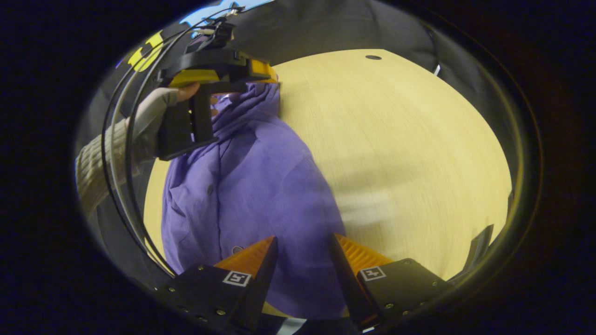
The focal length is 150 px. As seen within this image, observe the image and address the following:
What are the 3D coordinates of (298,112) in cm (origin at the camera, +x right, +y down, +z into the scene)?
(-0.1, -11.8, 24.5)

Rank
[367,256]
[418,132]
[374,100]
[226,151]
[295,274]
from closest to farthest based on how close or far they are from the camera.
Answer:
[367,256], [295,274], [418,132], [374,100], [226,151]

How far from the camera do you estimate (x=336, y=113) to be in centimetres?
21.3

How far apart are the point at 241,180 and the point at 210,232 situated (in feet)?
0.34

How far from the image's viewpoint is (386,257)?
81mm

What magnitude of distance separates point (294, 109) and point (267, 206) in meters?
0.20

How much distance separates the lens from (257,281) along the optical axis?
2.55 inches

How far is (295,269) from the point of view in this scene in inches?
4.77

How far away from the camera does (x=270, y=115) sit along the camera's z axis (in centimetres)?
23.8

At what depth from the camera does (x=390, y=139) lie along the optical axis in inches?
6.42

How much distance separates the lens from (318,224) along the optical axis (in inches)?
5.36

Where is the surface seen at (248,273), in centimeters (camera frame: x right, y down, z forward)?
(-3.3, 7.7, 7.3)

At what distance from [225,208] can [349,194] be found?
17.2 centimetres

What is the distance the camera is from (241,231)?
16.9 cm

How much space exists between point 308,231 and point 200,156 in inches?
10.81

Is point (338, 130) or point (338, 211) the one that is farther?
point (338, 130)

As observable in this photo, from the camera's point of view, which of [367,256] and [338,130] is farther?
[338,130]

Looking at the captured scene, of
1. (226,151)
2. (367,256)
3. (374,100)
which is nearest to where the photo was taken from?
(367,256)

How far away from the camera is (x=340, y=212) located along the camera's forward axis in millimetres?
147

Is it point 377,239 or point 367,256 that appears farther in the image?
point 377,239

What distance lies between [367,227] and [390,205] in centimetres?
3.5

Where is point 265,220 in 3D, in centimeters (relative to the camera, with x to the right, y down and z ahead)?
(-3.9, 6.5, 16.4)

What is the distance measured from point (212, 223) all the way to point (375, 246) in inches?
8.48
